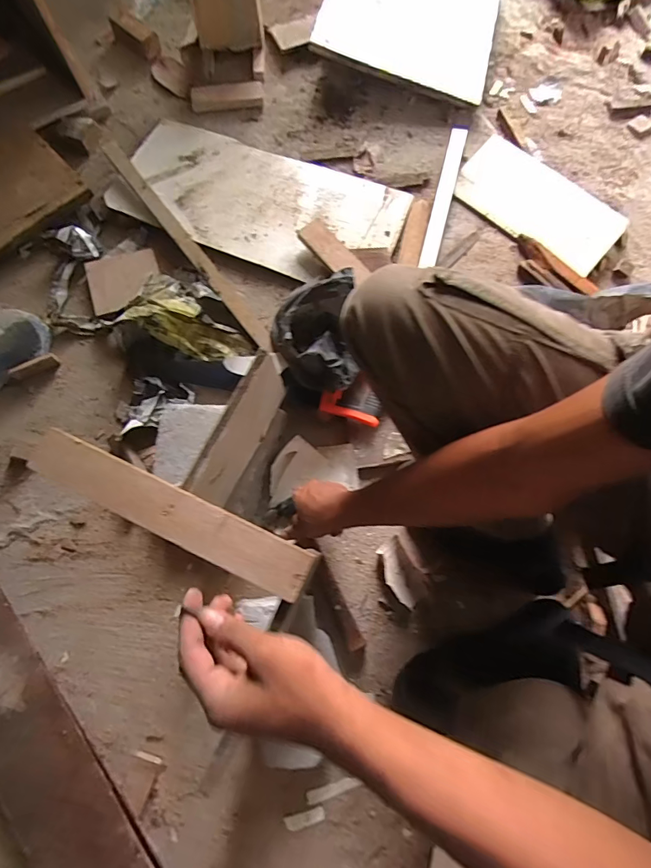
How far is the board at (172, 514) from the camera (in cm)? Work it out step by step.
Edges: (29, 446), (308, 581)
True span ≈ 34.1 cm
Span in the image = √((308 - 29)² + (581 - 446)²) = 310 px
Focal length ≈ 420 px
Depth = focal length · true span / span in the image = 420 · 34.1 / 310 = 46.2 cm
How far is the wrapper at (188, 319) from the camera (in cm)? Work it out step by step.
Edges: (129, 302), (254, 351)
True span ≈ 23.5 cm
Span in the image = √((254 - 129)² + (351 - 302)²) = 134 px
Depth = focal length · true span / span in the image = 420 · 23.5 / 134 = 73.7 cm
